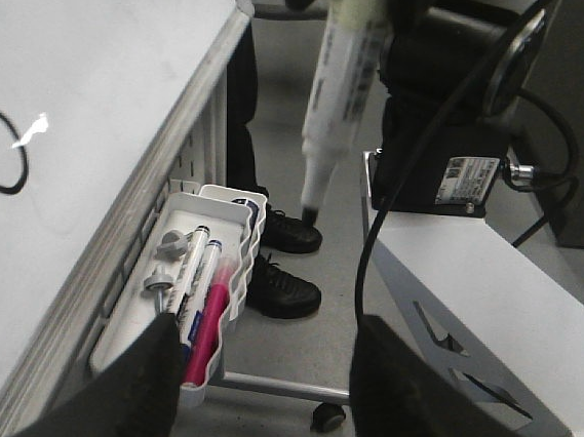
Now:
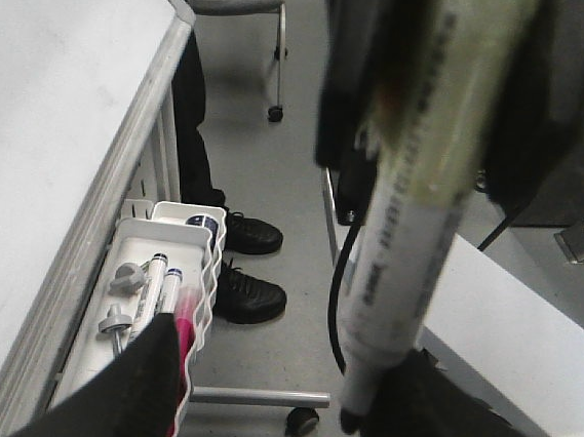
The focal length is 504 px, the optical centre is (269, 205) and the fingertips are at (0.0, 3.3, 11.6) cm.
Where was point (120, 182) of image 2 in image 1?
[175, 143]
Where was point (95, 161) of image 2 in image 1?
[155, 124]
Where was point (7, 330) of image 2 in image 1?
[73, 250]
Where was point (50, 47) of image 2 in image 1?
[126, 23]
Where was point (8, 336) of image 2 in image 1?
[73, 255]
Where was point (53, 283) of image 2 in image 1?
[113, 219]
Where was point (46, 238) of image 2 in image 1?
[110, 181]
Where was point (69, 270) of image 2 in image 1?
[126, 210]
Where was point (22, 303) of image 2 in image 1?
[87, 229]
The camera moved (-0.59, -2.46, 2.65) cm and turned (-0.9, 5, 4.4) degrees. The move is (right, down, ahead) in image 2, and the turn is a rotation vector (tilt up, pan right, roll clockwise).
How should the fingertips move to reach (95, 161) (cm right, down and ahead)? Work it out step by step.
Same point in image 1: (155, 124)
Lens distortion: small
Corrected for the turn = (155, 124) rotated by (0.9, -5, -4.4) degrees = (101, 125)
Disparity in y = 125 - 161 = -36 px
Pixels from centre = 125 - 205 = -80 px
Depth = (focal length * move down - pixels from centre * move ahead) / disparity = (504 * (-2.46) - (-80) * 2.65) / (-36) = (-1239.84 - (-212)) / (-36) = -1027.84 / (-36) = 28.6 cm
Right of the camera = (x - centre x) * depth / focal length = (95 - 269) * 28.6 / 504 = -9.9 cm
Down from the camera = (y - centre y) * depth / focal length = (161 - 205) * 28.6 / 504 = -2.5 cm
From the fingertips = (right, down, depth) - fingertips = (-9.9, -2.5, 28.6) - (0.0, 3.3, 11.6) = (-9.9, -5.8, 17.0) cm
Between the fingers? no
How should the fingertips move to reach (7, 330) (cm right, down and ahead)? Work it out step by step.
Same point in image 1: (73, 250)
Lens distortion: small
Corrected for the turn = (73, 250) rotated by (0.9, -5, -4.4) degrees = (25, 261)
Disparity in y = 261 - 330 = -69 px
Pixels from centre = 261 - 205 = 56 px
Depth = (focal length * move down - pixels from centre * move ahead) / disparity = (504 * (-2.46) - 56 * 2.65) / (-69) = (-1239.84 - 148.4) / (-69) = -1388.24 / (-69) = 20.1 cm
Right of the camera ~ -10.3 cm
Down from the camera ~ 4.9 cm
From the fingertips = (right, down, depth) - fingertips = (-10.3, 4.9, 20.1) - (0.0, 3.3, 11.6) = (-10.3, 1.6, 8.5) cm
Between the fingers? no
